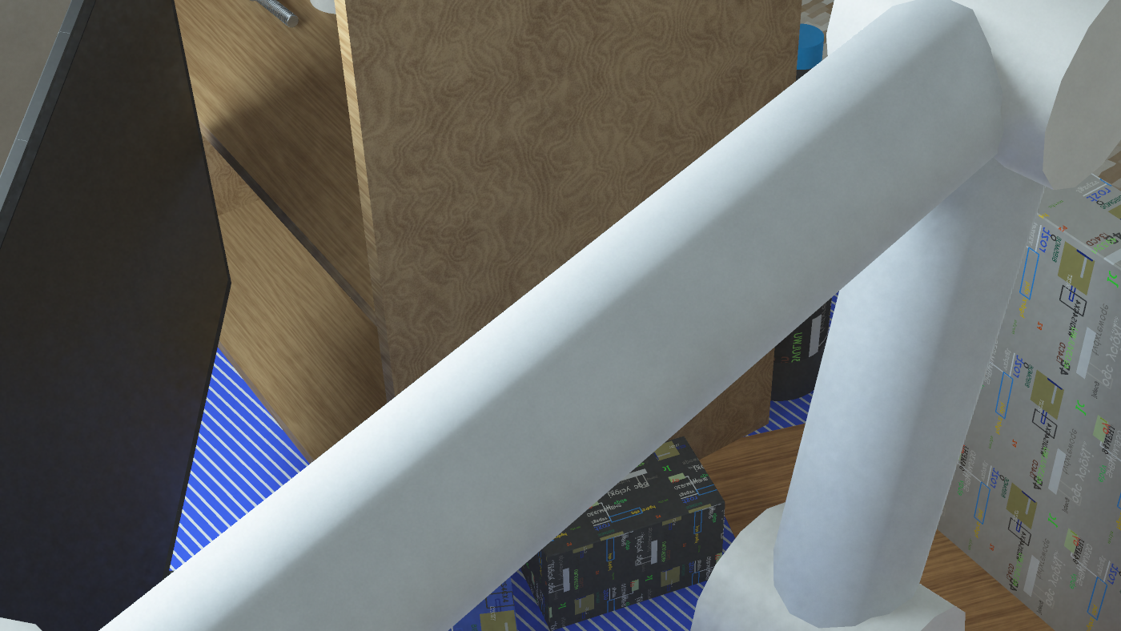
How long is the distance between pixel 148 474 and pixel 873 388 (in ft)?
1.348

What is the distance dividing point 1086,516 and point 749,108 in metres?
0.328

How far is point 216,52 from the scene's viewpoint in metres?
1.201

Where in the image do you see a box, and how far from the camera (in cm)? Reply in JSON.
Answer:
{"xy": [632, 541], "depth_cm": 110.2}

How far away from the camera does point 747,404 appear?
1240 millimetres

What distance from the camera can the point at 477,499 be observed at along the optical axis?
611mm

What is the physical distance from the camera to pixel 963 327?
2.669 ft

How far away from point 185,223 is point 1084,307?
0.548 meters

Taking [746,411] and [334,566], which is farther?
[746,411]

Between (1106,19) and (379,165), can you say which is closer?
(1106,19)

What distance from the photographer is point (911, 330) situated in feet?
2.675

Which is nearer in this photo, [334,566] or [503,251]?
[334,566]

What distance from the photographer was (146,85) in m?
0.975

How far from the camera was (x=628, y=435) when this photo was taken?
644 millimetres

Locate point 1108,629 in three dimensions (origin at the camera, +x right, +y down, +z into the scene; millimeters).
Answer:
(347, 199, 1070)

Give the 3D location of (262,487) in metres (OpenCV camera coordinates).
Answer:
(-0.218, 0.126, 1.236)

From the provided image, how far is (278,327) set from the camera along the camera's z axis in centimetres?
134.9

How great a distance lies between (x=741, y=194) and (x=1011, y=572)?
55.8 cm
